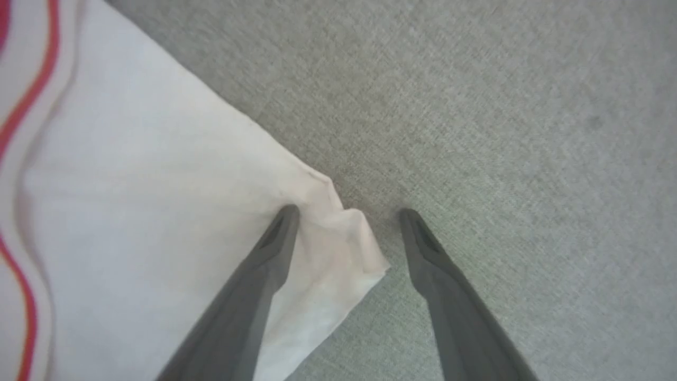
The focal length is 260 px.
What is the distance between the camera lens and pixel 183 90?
2.94 inches

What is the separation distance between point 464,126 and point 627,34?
0.08 metres

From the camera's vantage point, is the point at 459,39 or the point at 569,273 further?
the point at 569,273

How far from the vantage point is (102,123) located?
73mm

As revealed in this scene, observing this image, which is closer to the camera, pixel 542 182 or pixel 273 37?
pixel 273 37

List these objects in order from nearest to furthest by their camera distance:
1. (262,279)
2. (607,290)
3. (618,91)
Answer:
(262,279) < (618,91) < (607,290)

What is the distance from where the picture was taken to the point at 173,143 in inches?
3.06

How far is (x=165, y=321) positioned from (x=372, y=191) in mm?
88

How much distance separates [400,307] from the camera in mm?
106

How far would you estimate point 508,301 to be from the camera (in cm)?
11.5

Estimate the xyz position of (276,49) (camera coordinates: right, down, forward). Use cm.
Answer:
(-1.9, -4.1, 7.7)

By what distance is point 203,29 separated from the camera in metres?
0.07

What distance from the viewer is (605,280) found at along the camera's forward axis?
4.90 inches

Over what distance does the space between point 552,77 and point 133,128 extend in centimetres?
14.3

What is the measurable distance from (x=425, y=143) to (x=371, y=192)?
0.03 meters

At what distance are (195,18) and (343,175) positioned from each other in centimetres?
6.2

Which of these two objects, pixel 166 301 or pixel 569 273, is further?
pixel 569 273

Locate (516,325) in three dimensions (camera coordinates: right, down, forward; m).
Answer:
(0.082, 0.064, 0.119)

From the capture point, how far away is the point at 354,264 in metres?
0.09

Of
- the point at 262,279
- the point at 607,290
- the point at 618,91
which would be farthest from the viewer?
the point at 607,290

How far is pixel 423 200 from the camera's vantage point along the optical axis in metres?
0.10

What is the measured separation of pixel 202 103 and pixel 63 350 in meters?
0.11

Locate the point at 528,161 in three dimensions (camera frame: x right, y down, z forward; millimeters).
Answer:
(73, -10, 101)
